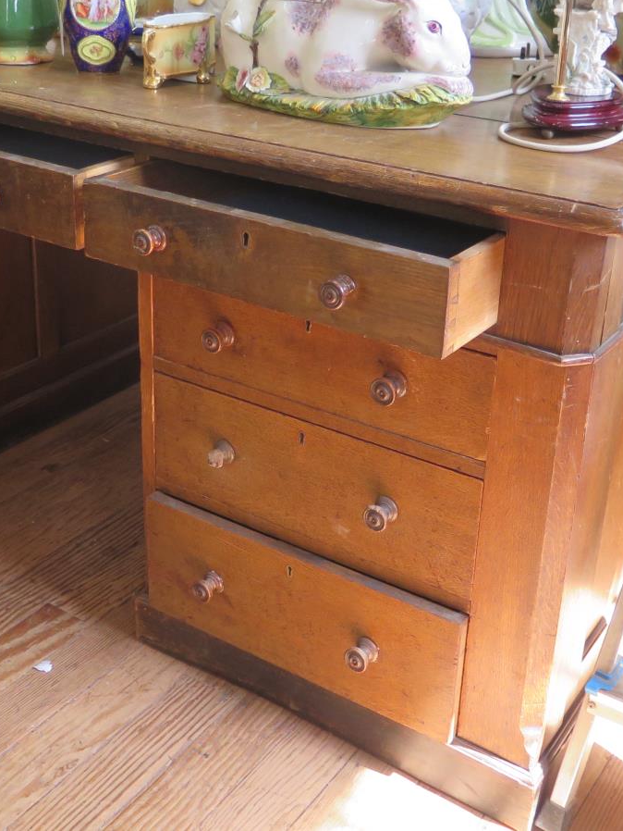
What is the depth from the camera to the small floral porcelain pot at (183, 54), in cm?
139.1
